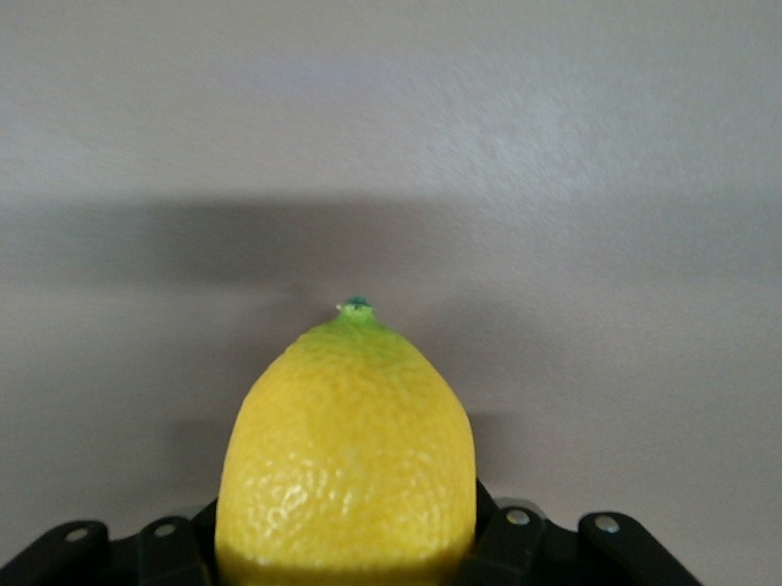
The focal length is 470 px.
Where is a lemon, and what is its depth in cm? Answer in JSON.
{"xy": [348, 481], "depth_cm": 9.2}
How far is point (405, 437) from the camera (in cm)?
9.8
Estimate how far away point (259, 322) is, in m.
0.17
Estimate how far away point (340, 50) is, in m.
0.15
